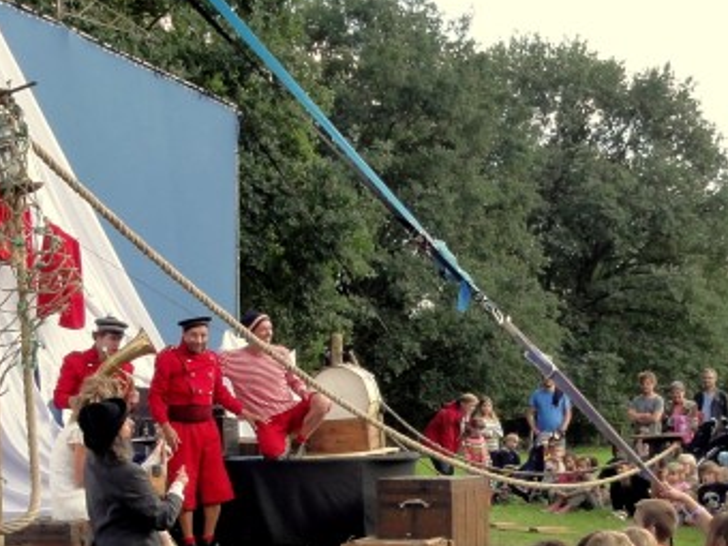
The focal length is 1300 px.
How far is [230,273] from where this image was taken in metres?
14.0

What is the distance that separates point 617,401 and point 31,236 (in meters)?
30.8

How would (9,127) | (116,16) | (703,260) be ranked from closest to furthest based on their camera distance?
(9,127)
(116,16)
(703,260)

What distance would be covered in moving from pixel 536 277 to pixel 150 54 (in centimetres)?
1810

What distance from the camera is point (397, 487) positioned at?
1016cm

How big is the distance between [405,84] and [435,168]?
1.96 metres

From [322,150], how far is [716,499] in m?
12.2

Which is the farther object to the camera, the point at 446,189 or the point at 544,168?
the point at 544,168

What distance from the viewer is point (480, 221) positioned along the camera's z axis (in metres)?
31.2

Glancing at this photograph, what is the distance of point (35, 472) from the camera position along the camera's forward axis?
14.9 ft

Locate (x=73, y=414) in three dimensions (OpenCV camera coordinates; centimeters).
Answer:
(-199, 99, 925)

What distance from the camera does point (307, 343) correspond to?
22.6 metres

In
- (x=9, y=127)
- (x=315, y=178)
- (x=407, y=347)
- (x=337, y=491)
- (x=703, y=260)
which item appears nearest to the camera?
(x=9, y=127)

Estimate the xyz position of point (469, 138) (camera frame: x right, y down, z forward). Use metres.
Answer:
(2.50, -3.14, 30.80)

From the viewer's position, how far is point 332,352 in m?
12.4

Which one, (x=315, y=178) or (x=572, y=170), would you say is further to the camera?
(x=572, y=170)

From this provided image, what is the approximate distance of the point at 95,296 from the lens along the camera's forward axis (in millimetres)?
10013

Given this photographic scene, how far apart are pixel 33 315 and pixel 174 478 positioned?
5111mm

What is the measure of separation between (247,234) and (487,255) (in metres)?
10.8

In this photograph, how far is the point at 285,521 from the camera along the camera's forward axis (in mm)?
10806

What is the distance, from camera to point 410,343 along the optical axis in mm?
28613

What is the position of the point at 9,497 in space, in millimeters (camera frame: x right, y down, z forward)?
(-2543, 1636, 9668)

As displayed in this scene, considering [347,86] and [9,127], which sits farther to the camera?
[347,86]
